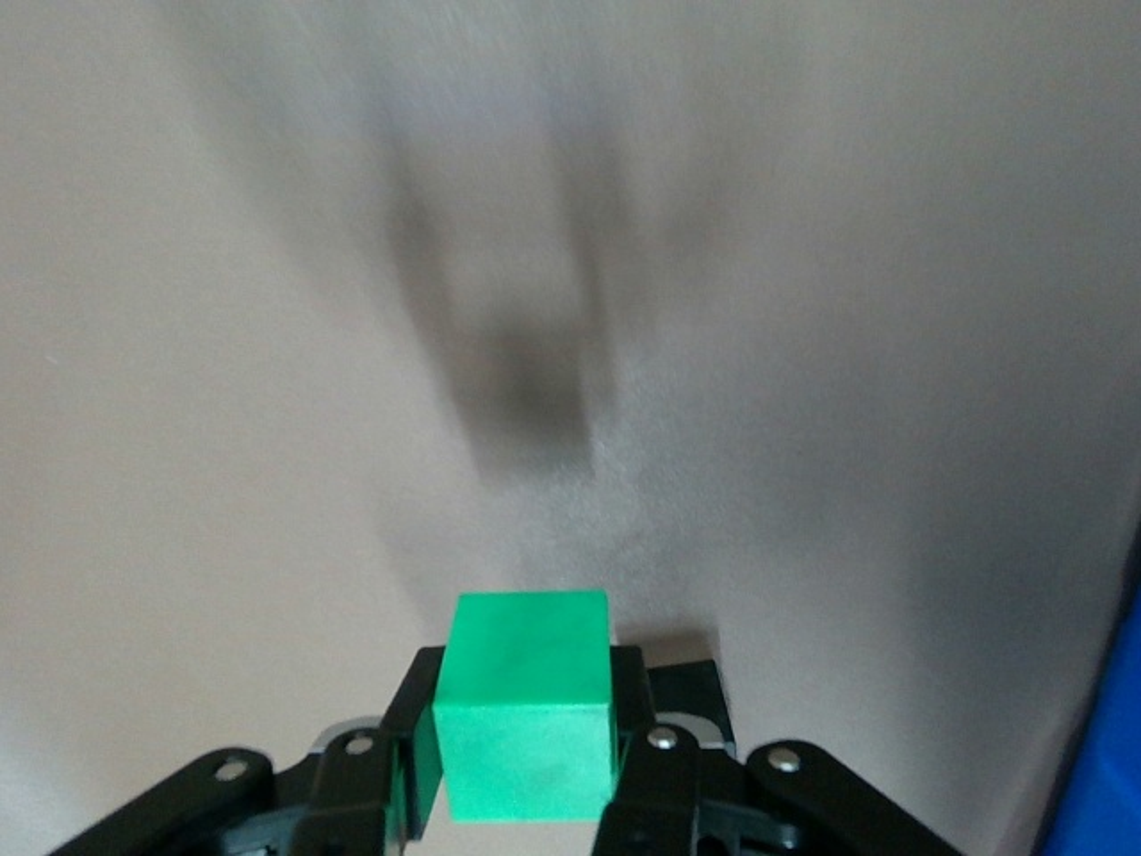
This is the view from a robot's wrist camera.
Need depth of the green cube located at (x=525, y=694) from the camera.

13.0 centimetres

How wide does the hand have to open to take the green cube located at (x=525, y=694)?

3.3 centimetres

